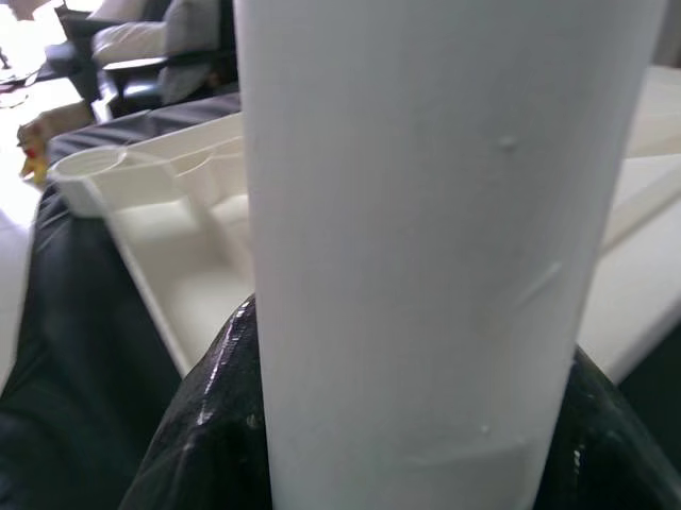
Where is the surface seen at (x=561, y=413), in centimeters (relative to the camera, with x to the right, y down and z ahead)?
(3.1, 2.3, 6.1)

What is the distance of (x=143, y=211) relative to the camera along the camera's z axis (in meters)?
0.258

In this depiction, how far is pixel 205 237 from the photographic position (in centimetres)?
24.1

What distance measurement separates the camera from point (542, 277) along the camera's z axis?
2.29 inches

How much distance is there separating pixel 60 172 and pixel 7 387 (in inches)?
6.23

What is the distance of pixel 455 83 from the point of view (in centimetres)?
4.9

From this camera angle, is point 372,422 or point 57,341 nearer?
point 372,422

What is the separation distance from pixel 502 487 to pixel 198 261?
0.626 ft

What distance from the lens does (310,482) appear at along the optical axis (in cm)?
5.9

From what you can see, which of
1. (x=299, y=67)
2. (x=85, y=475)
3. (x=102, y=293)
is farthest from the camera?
(x=102, y=293)

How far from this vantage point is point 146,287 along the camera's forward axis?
0.199 metres

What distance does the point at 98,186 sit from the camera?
0.264 m

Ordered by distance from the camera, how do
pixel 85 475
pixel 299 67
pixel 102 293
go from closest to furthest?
pixel 299 67 → pixel 85 475 → pixel 102 293

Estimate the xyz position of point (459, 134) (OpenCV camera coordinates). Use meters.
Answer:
(0.014, -0.014, 0.050)

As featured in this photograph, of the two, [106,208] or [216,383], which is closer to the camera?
[216,383]

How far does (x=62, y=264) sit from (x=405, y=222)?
25.7cm

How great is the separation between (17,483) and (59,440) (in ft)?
0.055

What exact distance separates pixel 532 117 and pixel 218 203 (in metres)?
0.250

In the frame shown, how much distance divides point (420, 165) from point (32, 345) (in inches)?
8.62

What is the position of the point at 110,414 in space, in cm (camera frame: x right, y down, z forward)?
(-9.3, 6.6, 17.2)

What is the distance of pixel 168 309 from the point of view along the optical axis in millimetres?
190

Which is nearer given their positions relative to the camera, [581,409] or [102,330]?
[581,409]

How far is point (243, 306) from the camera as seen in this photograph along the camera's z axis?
0.244 feet
